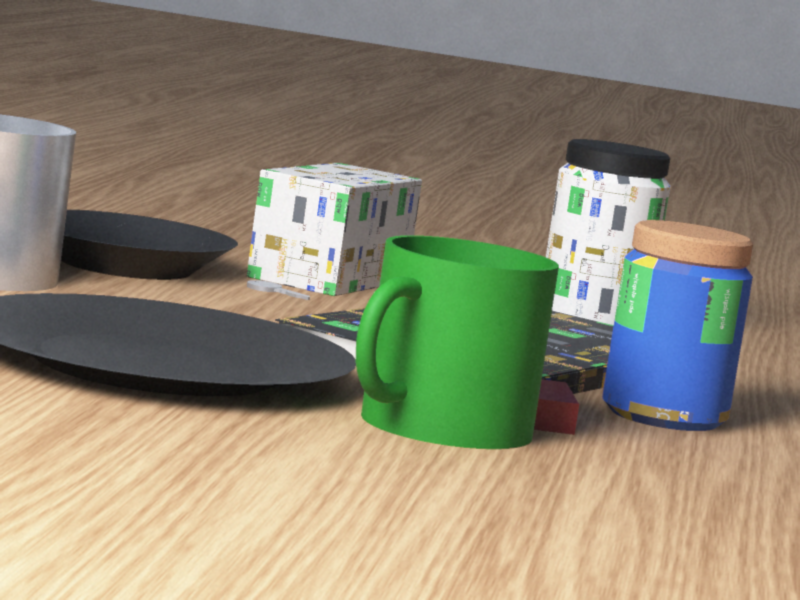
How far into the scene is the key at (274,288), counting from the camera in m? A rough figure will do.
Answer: 1.6m
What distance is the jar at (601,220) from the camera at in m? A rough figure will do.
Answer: 1.6m
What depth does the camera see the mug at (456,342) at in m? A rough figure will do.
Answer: 1.2m
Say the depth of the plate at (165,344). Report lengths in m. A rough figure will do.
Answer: 1.4m
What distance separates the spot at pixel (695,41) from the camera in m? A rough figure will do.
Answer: 4.2m
